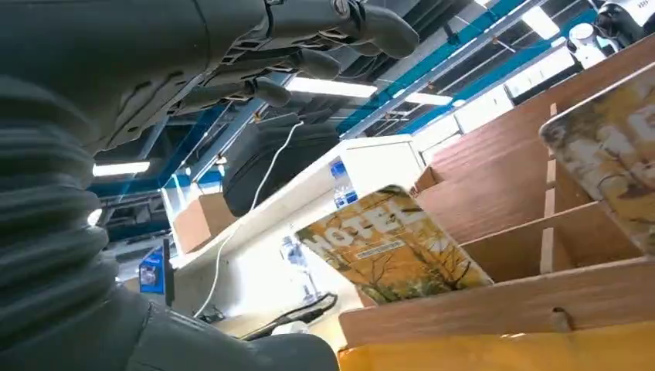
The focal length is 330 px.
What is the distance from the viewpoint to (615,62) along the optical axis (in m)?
0.188

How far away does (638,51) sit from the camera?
0.599 ft

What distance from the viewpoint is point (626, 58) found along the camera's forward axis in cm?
18.6
